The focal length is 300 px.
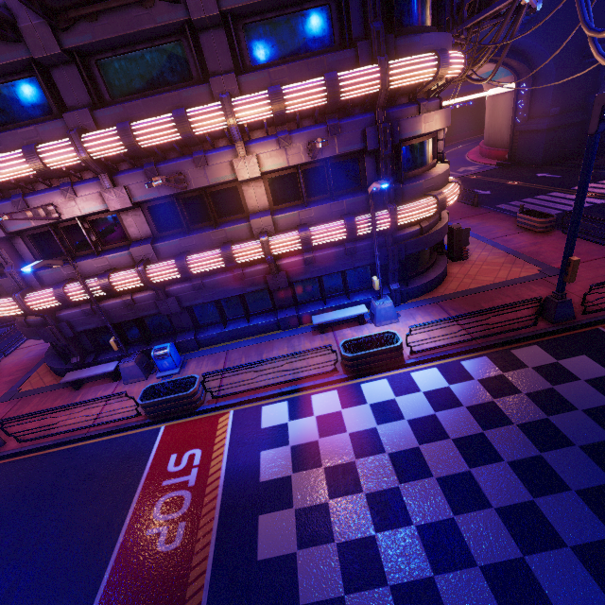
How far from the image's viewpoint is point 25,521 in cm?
893

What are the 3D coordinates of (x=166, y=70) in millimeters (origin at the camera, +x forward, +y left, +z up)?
(10391, 4660, 7972)

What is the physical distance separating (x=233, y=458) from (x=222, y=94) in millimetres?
11592

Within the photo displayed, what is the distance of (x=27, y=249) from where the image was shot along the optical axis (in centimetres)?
1238

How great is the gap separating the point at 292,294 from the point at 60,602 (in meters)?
11.7

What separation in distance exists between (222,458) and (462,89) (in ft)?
272

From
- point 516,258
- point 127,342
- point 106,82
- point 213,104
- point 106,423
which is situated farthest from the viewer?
point 516,258

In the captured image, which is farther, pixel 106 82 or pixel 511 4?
pixel 511 4

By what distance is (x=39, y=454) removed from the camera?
11.2 metres

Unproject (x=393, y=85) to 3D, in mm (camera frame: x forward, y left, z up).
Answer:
(10133, -3056, 7267)

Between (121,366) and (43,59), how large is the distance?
11052 millimetres

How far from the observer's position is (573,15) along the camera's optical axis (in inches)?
1093

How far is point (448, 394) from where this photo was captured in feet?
31.9

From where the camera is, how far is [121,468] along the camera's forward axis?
32.4 feet

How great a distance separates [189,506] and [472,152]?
60.6m

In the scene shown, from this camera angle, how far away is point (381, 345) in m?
11.0

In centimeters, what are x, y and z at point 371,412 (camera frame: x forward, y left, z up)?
(973, -224, -354)

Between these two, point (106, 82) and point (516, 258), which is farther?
point (516, 258)

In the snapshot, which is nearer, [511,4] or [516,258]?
[511,4]

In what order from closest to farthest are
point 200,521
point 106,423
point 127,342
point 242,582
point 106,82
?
1. point 242,582
2. point 200,521
3. point 106,82
4. point 106,423
5. point 127,342

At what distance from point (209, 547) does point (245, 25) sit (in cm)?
1537

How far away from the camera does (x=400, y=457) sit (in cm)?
828

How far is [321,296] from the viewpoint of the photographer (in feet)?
48.4
